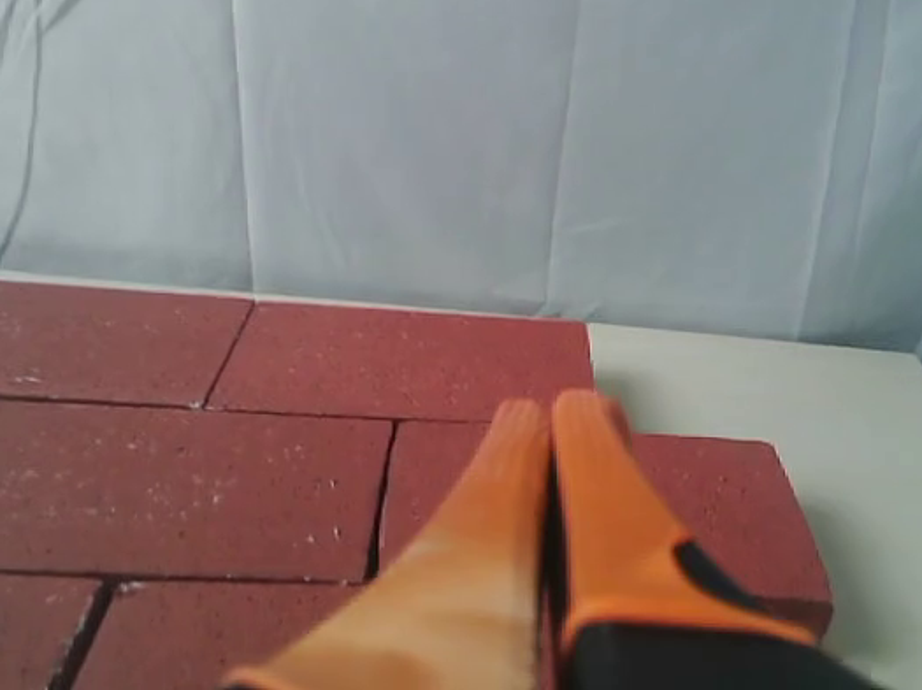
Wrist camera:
[request] Estimate the distance from the fingertips to the bricks at <195, 485>. Give it in m.
[reply] 0.406
